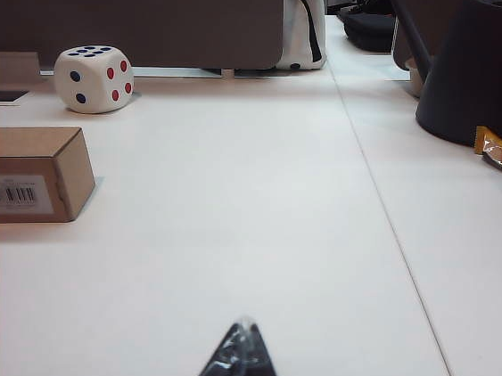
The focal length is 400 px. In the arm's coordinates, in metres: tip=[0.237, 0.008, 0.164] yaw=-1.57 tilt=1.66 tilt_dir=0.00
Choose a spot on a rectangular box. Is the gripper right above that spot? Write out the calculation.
Rectangular box: pixel (42, 173)
Where the gripper would land: below the image
Gap right in the image ≈ -0.199 m
Gap up in the image ≈ 0.234 m
Image right, in the arm's axes = (cos(yaw), sin(yaw)) = (cos(-1.57), sin(-1.57)) = (0.001, -1.000)
Image up, in the arm's axes = (-sin(yaw), cos(yaw)) = (1.000, 0.001)
Move = gap right × image right + gap up × image up = -0.199 × (0.001, -1.000) + 0.234 × (1.000, 0.001) = (0.234, 0.199) m
Target = tip + move = (0.237, 0.008) + (0.234, 0.199) = (0.471, 0.207) m
Distance to move = √(0.234² + 0.199²) = 0.307 m
Lined up (within 0.02 m)? 0.307 ≥ 0.02, so no
